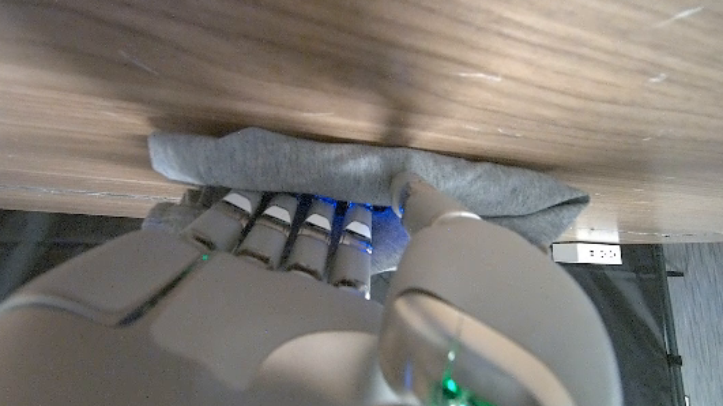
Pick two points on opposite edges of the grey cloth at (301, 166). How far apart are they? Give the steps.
Physical span ≈ 22.8 cm
Endpoints: (149, 139), (576, 215)
Span in pixels = √((576 − 149)² + (215 − 139)²) = 434 px
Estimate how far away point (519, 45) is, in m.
0.082
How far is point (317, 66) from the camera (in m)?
0.092
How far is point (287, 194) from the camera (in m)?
0.136
